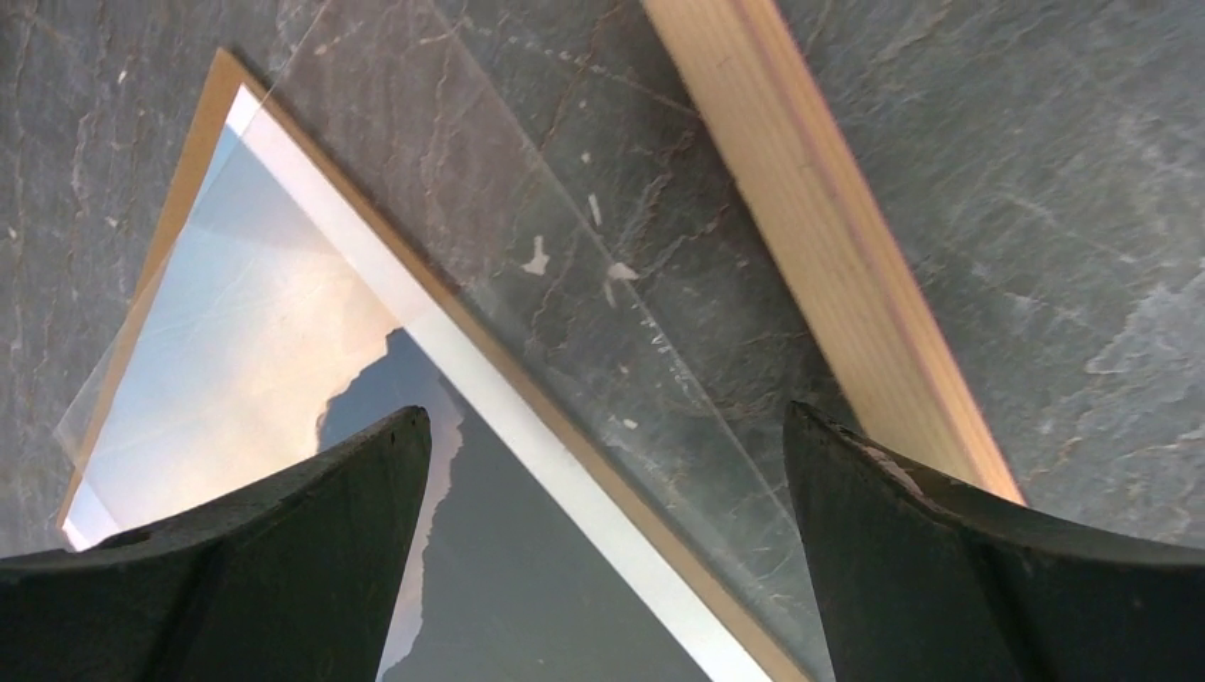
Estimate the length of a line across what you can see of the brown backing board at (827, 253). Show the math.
Actual span ≈ 2.3 cm
Edges: (784, 276), (884, 225)
Span in pixels = √((884 − 784)² + (276 − 225)²) = 112 px
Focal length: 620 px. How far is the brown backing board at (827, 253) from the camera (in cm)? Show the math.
Distance from the camera = focal length × actual span ÷ span in pixels = 620 × 2.3 ÷ 112 = 12.7 cm
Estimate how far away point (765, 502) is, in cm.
16.1
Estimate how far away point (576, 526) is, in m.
0.19
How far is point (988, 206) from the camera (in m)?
0.12
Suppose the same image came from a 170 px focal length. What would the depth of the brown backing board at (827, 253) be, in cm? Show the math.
Distance from the camera = focal length × actual span ÷ span in pixels = 170 × 2.3 ÷ 112 = 3.5 cm
